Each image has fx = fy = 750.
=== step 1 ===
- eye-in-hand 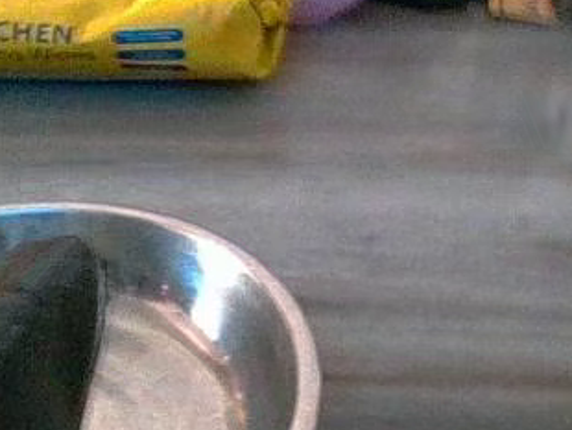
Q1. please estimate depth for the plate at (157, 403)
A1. 20.9 centimetres.

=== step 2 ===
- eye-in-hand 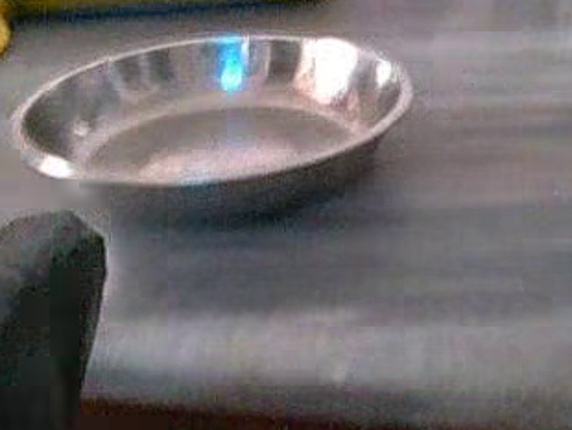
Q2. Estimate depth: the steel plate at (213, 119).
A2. 34.6 centimetres.

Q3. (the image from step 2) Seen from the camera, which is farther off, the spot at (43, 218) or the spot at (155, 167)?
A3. The spot at (155, 167).

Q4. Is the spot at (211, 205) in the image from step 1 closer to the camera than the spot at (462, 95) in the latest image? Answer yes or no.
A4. Yes.

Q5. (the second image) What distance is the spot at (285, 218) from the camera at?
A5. 27.3 centimetres.

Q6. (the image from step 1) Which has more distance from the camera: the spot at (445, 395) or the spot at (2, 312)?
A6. The spot at (445, 395).

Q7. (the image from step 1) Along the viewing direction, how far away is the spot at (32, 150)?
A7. 35.4 centimetres.

